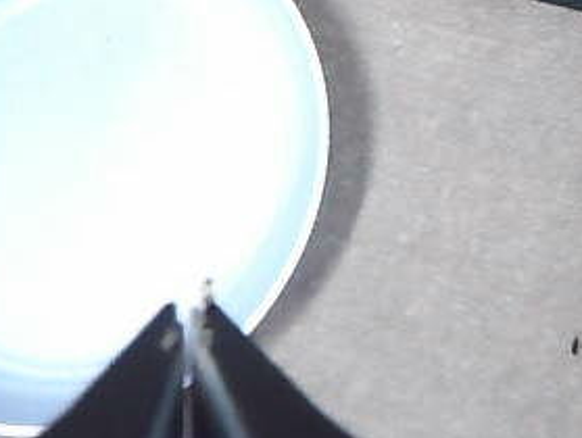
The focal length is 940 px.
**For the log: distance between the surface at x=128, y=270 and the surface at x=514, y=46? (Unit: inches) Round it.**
about 6 inches

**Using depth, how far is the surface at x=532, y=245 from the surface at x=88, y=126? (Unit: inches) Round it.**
about 6 inches

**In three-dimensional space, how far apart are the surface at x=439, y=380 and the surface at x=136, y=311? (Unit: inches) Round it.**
about 4 inches

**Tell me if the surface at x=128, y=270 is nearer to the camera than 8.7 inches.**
no

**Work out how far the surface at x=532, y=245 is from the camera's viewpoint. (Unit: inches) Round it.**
about 12 inches

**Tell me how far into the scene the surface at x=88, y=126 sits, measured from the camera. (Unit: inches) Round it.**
about 14 inches

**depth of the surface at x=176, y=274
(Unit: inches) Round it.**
about 13 inches

